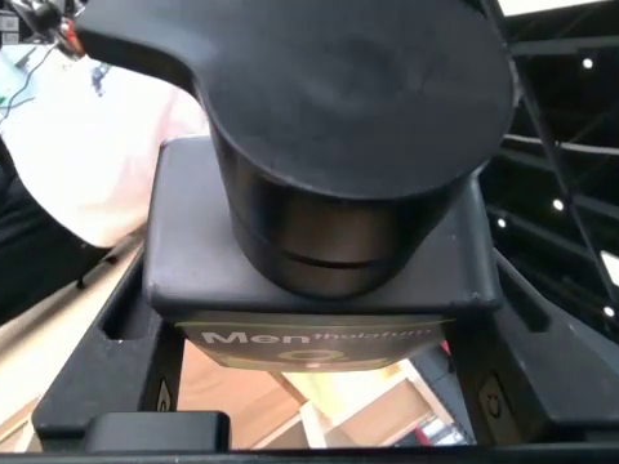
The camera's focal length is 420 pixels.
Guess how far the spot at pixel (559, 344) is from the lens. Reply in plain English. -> The scene depth at the spot at pixel (559, 344) is 8.1 centimeters.
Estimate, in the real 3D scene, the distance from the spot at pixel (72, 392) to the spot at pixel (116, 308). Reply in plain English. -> In the real scene, the spot at pixel (72, 392) and the spot at pixel (116, 308) are separated by 1.9 centimeters, point to point.
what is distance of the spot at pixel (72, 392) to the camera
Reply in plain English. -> From the lens, the spot at pixel (72, 392) is about 6.8 centimeters away.
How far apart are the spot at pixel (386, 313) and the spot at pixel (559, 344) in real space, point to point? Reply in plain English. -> The real-world distance between the spot at pixel (386, 313) and the spot at pixel (559, 344) is approximately 3.3 centimeters.
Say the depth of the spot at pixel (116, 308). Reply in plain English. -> The scene depth at the spot at pixel (116, 308) is 8.3 centimeters.
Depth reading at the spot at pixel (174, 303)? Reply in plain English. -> From where the picture was taken, the spot at pixel (174, 303) is about 7.0 centimeters away.
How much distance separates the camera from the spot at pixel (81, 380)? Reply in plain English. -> The depth of the spot at pixel (81, 380) is 7.0 centimeters.
